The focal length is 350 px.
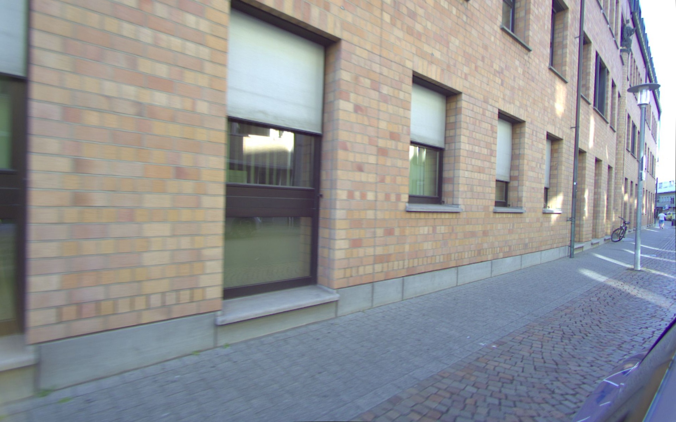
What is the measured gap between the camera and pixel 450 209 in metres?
6.15

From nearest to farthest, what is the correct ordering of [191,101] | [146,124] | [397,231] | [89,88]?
[89,88]
[146,124]
[191,101]
[397,231]

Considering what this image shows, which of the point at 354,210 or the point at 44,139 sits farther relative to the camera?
the point at 354,210

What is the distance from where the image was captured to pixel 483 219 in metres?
7.09

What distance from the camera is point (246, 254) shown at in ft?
14.1

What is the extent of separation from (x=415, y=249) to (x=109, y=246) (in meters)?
4.22

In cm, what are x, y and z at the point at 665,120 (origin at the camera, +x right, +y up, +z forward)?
(3686, 922, 3884)

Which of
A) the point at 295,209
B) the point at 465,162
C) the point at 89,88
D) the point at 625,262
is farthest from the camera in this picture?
the point at 625,262

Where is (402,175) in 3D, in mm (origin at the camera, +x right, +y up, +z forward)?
(1072, 469, 5382)

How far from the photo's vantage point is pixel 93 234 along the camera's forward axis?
111 inches

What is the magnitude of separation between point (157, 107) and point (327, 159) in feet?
7.19

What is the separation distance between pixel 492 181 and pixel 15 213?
7.41m

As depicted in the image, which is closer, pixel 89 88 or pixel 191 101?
pixel 89 88

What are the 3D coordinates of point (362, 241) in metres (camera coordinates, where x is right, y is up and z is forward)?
(0.40, -0.45, 4.83)

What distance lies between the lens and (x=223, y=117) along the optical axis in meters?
3.82

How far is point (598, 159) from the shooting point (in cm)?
1462

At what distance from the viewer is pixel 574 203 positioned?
10.9m

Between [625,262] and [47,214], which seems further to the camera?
[625,262]

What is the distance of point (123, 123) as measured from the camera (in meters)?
2.95

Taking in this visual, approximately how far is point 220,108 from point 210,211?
3.29 feet

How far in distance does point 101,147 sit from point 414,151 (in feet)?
16.4

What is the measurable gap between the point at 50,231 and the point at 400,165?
13.8 feet

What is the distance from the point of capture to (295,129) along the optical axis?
460 centimetres
